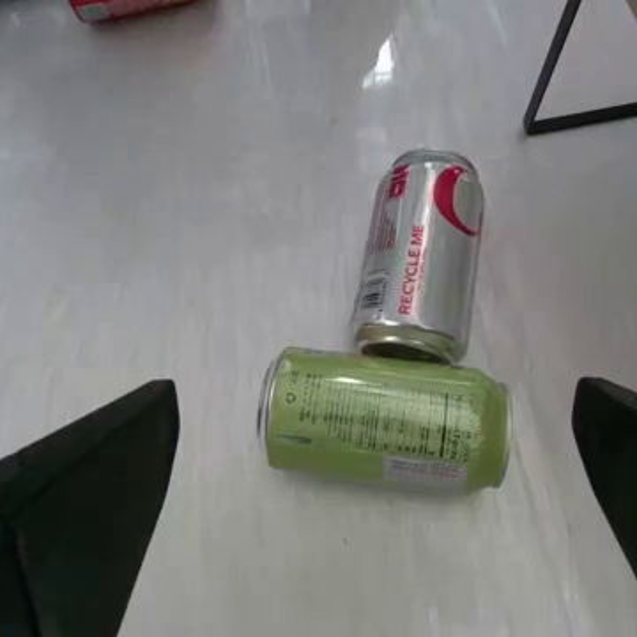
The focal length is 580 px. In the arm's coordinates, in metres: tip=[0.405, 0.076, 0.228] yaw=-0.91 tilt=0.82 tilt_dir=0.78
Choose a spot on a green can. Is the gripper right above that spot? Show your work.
Green can: at (390, 420)
Where the gripper would land: (394, 534)
Gap right in the image: about 0.001 m
Gap up in the image: about 0.045 m
Image right, in the arm's axes = (cos(yaw), sin(yaw)) = (cos(-0.91), sin(-0.91)) = (0.614, -0.790)
Image up, in the arm's axes = (-sin(yaw), cos(yaw)) = (0.790, 0.614)
Move = gap right * image right + gap up * image up = 0.001 * (0.614, -0.790) + 0.045 * (0.790, 0.614) = (0.036, 0.027) m
Target = tip + move = (0.405, 0.076) + (0.036, 0.027) = (0.441, 0.103) m
Distance to move = sqrt(0.036^2 + 0.027^2) = 0.045 m
Lined up (within 0.02 m)? 0.045 >= 0.02, so no
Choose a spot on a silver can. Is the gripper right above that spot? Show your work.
Silver can: at (420, 253)
Where the gripper would land: (394, 534)
Gap right in the image: about 0.021 m
Gap up in the image: about 0.133 m
Image right, in the arm's axes = (cos(yaw), sin(yaw)) = (cos(-0.91), sin(-0.91)) = (0.614, -0.790)
Image up, in the arm's axes = (-sin(yaw), cos(yaw)) = (0.790, 0.614)
Move = gap right * image right + gap up * image up = 0.021 * (0.614, -0.790) + 0.133 * (0.790, 0.614) = (0.118, 0.065) m
Target = tip + move = (0.405, 0.076) + (0.118, 0.065) = (0.523, 0.141) m
Distance to move = sqrt(0.118^2 + 0.065^2) = 0.135 m
Lined up (within 0.02 m)? 0.135 >= 0.02, so no
